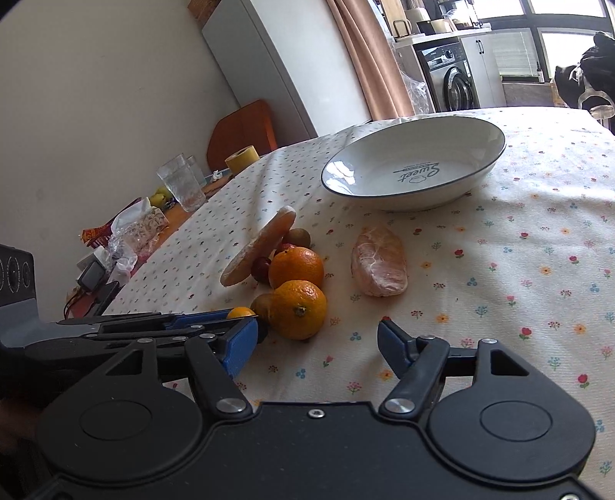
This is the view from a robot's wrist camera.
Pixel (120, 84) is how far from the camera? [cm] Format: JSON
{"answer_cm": 97.4}
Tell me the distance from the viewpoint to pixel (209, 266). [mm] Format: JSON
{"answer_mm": 339}
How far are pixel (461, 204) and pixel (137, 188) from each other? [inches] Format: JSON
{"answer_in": 55.1}
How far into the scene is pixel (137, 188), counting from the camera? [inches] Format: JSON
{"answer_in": 46.1}
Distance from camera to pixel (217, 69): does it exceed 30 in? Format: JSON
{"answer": true}
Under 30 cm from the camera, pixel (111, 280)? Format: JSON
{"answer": false}
